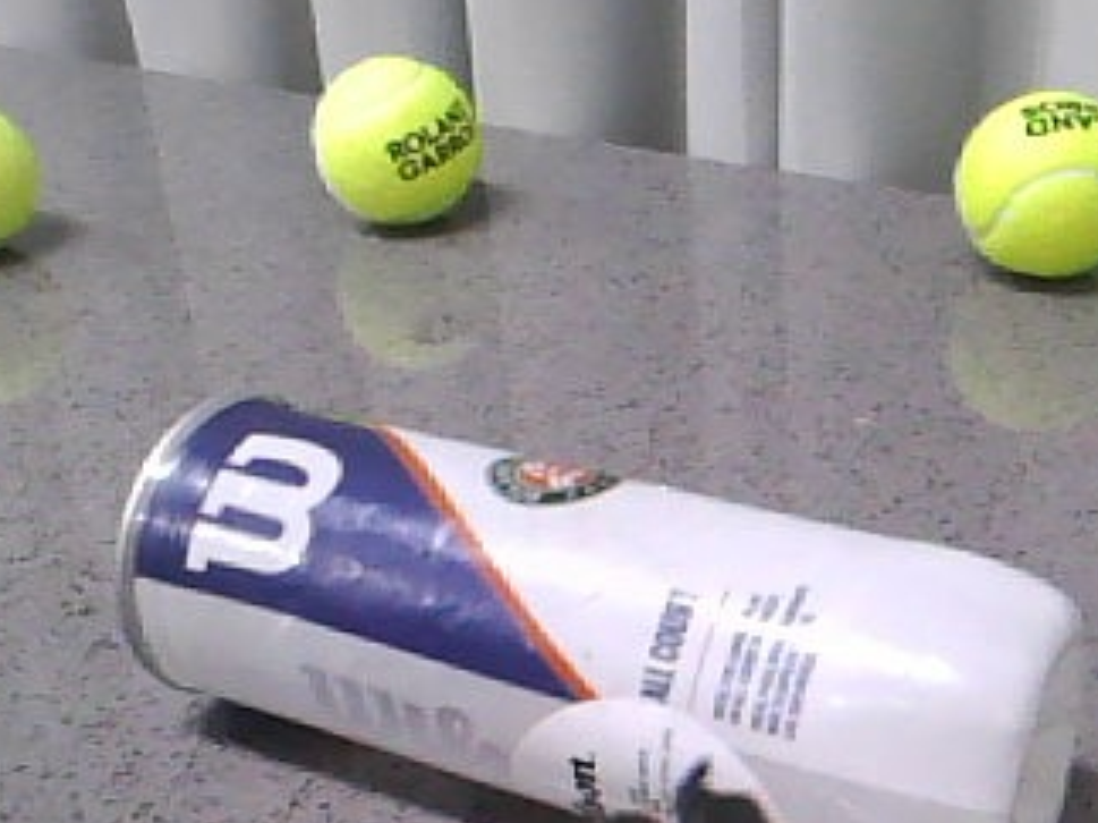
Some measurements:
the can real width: 2.7 in.
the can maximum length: 8.3 in.
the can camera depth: 13.0 in.
